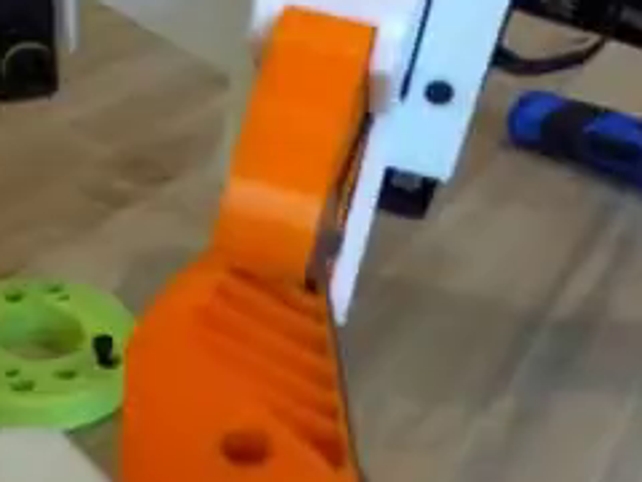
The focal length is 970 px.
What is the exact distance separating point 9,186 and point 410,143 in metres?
0.329

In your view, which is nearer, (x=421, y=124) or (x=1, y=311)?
(x=421, y=124)

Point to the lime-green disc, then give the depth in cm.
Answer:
[36, 349], 41.8 cm

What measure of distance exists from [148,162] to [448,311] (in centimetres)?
21.1

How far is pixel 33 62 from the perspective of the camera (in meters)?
0.381

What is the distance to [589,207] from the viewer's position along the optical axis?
64.2 cm

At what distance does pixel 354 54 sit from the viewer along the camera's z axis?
0.179 m

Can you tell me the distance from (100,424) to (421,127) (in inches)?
7.51

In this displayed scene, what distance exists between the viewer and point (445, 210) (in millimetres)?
607

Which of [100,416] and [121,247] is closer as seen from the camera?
[100,416]

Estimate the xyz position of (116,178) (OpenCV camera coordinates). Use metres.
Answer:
(-0.121, -0.037, 0.573)

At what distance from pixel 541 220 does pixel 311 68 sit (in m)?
0.461

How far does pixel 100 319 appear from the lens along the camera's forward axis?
16.65 inches

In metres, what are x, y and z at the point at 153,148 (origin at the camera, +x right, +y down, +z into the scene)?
(-0.106, -0.058, 0.614)

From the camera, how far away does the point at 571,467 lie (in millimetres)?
426

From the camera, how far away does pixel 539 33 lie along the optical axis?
3.019 feet

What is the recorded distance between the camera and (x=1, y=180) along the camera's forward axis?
1.809 feet

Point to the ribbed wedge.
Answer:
(242, 411)

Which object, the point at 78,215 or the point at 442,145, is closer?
the point at 442,145
